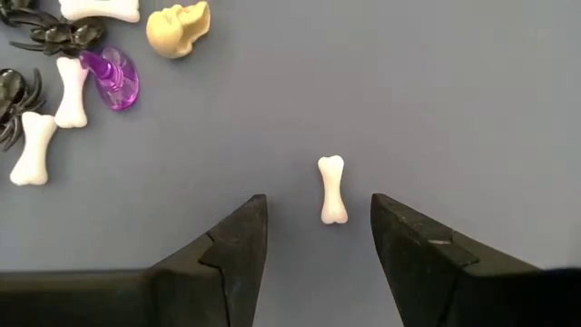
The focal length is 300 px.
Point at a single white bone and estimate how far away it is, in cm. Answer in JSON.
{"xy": [333, 190], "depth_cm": 11.0}
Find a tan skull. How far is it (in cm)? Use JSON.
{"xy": [179, 28], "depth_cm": 10.0}
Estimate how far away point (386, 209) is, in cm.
9.0
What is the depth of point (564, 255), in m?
0.12
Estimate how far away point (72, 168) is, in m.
0.10
